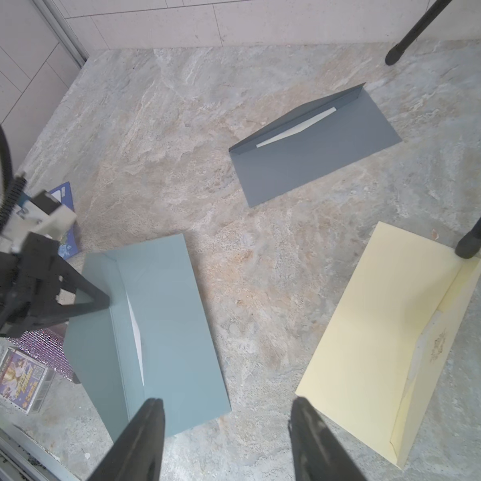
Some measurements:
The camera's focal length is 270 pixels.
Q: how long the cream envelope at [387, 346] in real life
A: 22.1 cm
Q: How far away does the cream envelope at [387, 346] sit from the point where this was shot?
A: 29.2 cm
